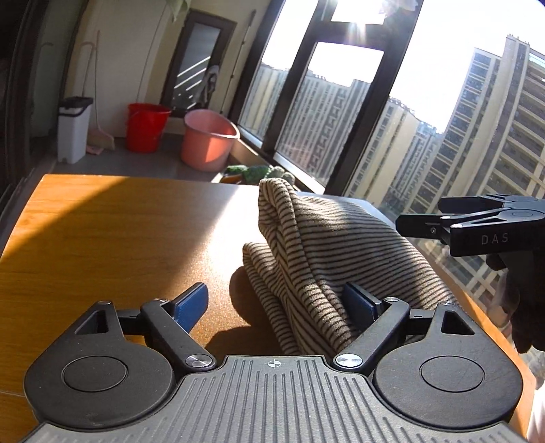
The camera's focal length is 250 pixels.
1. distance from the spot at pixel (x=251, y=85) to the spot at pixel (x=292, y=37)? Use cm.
59.7 centimetres.
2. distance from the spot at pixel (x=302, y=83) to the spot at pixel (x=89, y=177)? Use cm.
162.4 centimetres.
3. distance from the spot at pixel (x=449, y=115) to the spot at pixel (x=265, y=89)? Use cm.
149.0 centimetres.
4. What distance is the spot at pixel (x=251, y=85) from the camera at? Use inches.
79.9 inches.
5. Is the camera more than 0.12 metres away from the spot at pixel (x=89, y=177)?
Yes.
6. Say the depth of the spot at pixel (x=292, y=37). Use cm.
159.0 centimetres.
